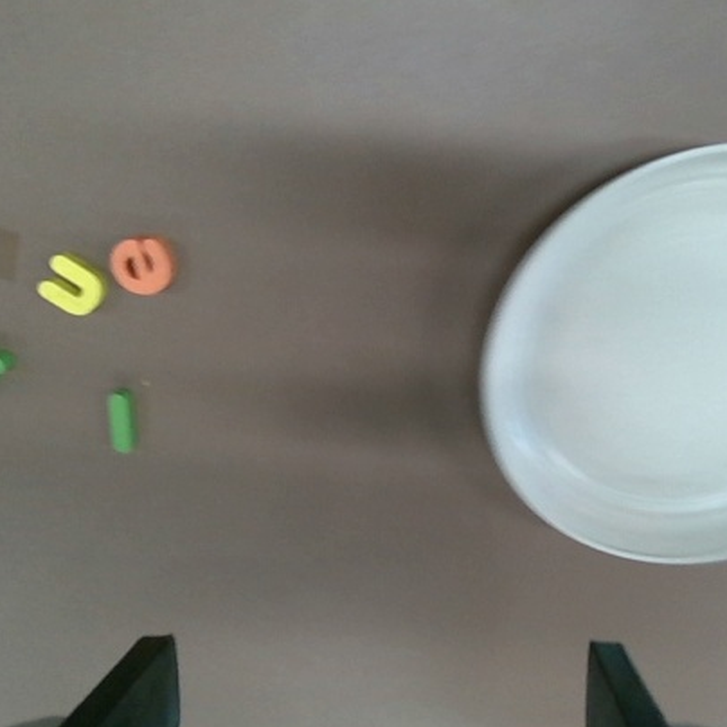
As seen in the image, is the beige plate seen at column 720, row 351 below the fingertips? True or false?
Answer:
false
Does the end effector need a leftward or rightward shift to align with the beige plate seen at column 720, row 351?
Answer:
right
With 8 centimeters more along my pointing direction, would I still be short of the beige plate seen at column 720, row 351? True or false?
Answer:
true
